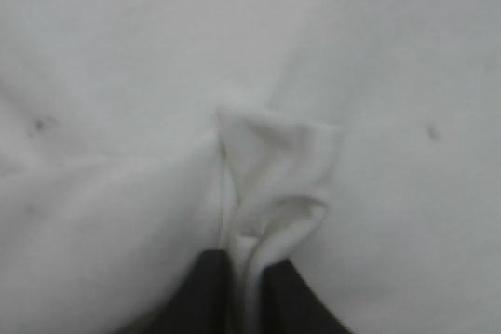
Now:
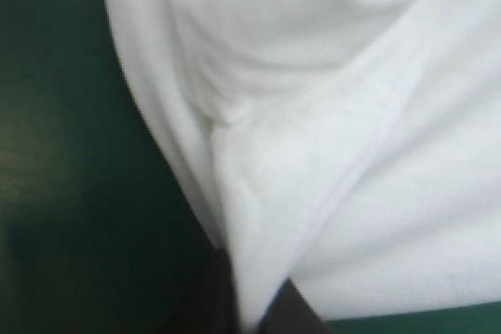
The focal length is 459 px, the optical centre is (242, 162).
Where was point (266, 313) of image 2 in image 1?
on the gripper
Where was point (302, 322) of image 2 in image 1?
on the gripper
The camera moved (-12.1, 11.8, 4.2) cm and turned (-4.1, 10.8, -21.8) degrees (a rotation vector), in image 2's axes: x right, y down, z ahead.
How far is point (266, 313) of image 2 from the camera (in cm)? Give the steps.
Match in image 1: it moves with the camera, so can't triangulate
Estimated depth ≈ 8.6 cm
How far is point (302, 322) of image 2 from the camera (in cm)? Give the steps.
Match in image 1: it moves with the camera, so can't triangulate
Estimated depth ≈ 8.2 cm
